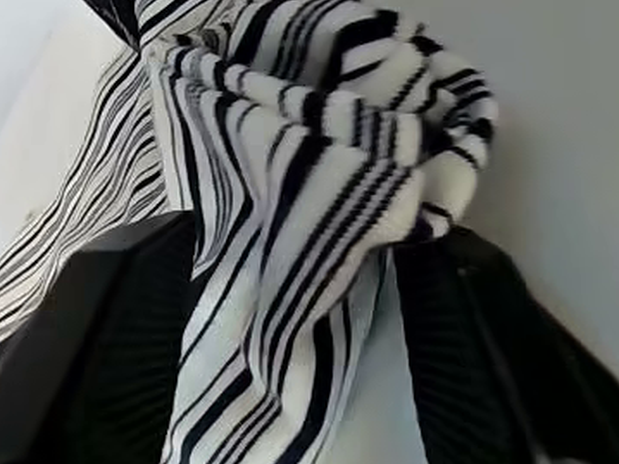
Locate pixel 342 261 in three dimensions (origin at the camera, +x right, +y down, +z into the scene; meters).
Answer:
(0.006, 0.005, 0.089)

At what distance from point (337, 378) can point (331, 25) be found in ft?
0.264

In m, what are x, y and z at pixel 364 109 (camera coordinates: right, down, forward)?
(0.010, -0.023, 0.096)

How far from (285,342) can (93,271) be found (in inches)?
1.77

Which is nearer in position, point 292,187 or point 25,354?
point 25,354

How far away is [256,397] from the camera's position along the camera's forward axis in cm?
11.7

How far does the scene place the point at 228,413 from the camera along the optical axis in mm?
122

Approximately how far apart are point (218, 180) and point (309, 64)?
3.6 centimetres

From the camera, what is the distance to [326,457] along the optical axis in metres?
0.110

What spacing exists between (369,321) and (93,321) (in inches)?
2.40

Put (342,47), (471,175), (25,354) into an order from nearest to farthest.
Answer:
(25,354) < (471,175) < (342,47)

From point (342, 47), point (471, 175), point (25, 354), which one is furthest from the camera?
point (342, 47)

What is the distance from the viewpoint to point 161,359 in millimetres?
78

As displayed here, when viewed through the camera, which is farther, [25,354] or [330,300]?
[330,300]

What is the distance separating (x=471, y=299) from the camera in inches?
2.63

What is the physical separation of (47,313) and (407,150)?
5.6 cm

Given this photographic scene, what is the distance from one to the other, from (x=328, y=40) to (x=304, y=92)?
0.089ft

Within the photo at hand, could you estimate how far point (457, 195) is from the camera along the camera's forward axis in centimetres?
8.1

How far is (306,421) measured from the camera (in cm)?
11.0

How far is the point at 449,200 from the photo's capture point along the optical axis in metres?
0.080

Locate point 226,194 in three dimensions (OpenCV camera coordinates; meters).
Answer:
(-0.019, -0.009, 0.121)

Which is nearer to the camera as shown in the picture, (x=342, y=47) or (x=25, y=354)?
(x=25, y=354)

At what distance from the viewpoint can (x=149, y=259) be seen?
0.244ft
